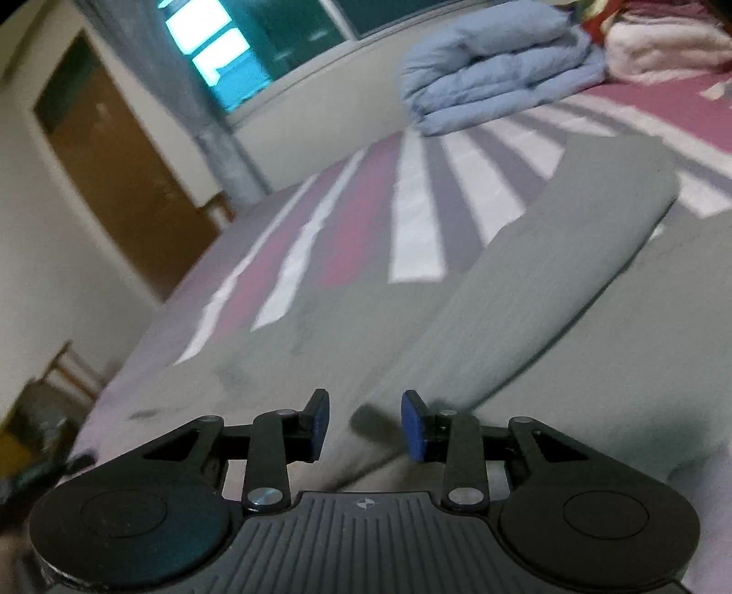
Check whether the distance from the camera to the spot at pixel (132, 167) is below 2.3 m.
Yes.
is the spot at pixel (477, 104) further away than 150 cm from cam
No.
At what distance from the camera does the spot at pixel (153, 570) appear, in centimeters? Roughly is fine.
3 cm.
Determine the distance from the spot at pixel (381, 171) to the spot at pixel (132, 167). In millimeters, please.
1719 mm.
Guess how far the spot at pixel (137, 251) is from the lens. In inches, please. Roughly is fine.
75 in.
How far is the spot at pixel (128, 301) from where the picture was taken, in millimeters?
1955 mm.
